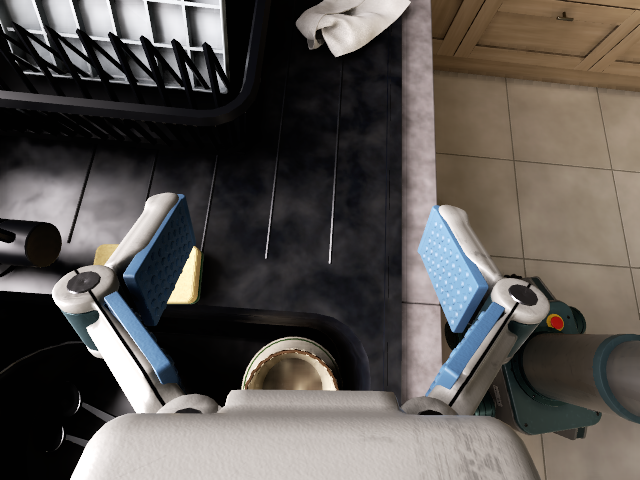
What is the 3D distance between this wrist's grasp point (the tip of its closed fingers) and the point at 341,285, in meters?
0.227

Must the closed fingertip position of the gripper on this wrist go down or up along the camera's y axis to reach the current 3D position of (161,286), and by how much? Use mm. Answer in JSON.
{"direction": "down", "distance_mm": 23}

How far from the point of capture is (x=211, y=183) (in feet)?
1.231

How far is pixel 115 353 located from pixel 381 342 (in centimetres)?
29.6

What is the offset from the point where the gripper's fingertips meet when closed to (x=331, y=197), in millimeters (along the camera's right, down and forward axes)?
(17, -42, 244)

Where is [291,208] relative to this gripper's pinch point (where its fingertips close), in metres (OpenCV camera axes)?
(-0.029, -0.029, 0.237)

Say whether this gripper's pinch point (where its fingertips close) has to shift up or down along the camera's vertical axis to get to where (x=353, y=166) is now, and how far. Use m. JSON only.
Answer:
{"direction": "up", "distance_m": 0.081}

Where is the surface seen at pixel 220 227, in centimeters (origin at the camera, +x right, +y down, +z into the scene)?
(-11.0, -1.4, 36.2)

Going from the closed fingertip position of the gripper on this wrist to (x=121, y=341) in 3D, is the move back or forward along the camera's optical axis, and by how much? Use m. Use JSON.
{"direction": "back", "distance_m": 0.060}

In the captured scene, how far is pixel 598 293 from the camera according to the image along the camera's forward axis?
133.7 cm

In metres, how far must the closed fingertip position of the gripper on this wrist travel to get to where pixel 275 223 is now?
0.236

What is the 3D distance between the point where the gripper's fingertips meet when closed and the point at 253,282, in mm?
229

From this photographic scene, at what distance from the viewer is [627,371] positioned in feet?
1.911

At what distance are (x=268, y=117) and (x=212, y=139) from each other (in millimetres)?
92

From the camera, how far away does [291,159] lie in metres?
0.390

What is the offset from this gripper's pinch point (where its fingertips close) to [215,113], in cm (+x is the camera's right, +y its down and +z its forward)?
(-8.9, -10.6, 15.6)

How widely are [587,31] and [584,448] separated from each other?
5.249 feet

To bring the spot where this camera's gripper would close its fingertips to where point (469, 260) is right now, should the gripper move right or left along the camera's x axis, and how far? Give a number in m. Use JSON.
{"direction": "right", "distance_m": 0.053}

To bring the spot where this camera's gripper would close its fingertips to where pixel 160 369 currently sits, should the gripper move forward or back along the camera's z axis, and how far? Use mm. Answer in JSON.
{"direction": "back", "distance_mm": 65}

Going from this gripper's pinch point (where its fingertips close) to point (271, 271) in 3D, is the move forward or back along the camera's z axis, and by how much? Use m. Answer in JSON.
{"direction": "forward", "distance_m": 0.217}
